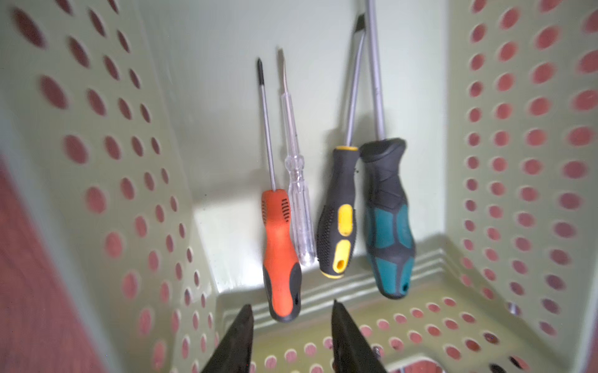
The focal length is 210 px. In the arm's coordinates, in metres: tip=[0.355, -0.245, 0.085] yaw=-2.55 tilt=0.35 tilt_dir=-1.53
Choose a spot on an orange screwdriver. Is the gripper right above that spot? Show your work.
Orange screwdriver: pixel (281, 260)
Spot straight below the gripper: (283, 260)
Offset right in the image ≈ -0.001 m
Offset up in the image ≈ 0.000 m
Image right, in the arm's axes = (cos(yaw), sin(yaw)) = (cos(-2.55), sin(-2.55)) = (-0.830, -0.558)
Image up, in the arm's axes = (-sin(yaw), cos(yaw)) = (0.558, -0.830)
Move = offset right · image right + offset up · image up = -0.001 · (-0.830, -0.558) + 0.000 · (0.558, -0.830) = (0.001, 0.001) m
Goal = tip + move = (0.355, -0.245) + (0.001, 0.001) = (0.356, -0.244) m
Length of the move = √(0.001² + 0.001²) = 0.001 m
Lined up (within 0.02 m)? 0.001 < 0.02, so yes
